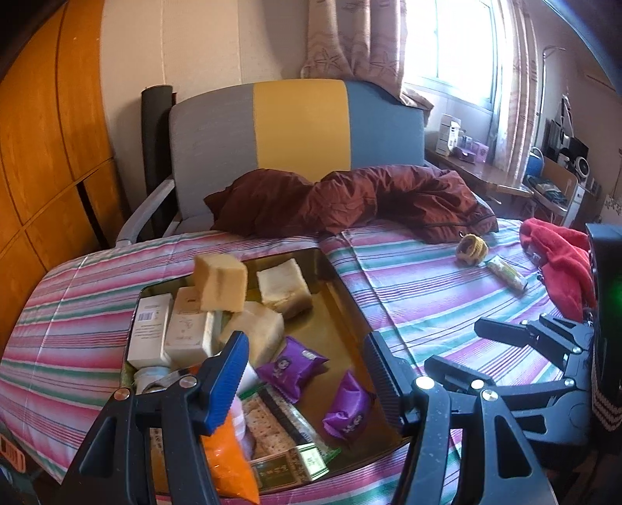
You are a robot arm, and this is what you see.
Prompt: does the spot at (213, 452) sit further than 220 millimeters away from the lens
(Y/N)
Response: N.

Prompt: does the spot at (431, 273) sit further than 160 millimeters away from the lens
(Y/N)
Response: Y.

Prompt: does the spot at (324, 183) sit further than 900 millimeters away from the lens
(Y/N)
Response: N.

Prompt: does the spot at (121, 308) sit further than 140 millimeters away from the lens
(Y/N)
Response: Y.

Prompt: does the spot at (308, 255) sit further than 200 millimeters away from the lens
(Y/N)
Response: Y.

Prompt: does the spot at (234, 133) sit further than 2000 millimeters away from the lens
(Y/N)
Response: N.

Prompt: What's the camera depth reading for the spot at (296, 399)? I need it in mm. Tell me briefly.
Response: The spot at (296, 399) is at a depth of 208 millimeters.

